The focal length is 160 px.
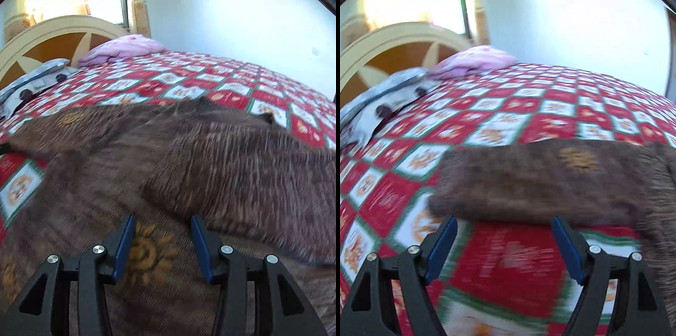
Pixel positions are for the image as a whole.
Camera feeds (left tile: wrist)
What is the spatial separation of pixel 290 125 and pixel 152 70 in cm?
45.8

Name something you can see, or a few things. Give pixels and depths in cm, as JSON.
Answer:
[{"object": "brown garment", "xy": [185, 165], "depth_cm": 13.9}]

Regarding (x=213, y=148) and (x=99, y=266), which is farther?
(x=213, y=148)

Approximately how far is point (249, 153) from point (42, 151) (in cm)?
27.4

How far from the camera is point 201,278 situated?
82 millimetres

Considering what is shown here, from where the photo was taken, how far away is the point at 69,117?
0.26 metres

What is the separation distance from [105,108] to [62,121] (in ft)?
0.30

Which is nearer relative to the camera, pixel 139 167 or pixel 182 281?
pixel 182 281

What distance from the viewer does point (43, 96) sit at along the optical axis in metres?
0.49

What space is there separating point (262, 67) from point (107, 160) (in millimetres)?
1232

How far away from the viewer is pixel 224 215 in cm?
11.0

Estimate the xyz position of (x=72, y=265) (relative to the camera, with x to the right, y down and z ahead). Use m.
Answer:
(-0.047, 0.048, 0.058)

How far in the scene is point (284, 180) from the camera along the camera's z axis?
12.6 cm

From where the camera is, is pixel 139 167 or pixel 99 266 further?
pixel 139 167

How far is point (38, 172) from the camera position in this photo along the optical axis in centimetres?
16.6

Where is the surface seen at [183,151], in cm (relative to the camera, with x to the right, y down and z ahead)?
(1.5, -1.6, 15.2)

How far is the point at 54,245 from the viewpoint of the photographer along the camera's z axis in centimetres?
9.6

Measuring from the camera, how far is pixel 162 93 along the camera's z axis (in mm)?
327
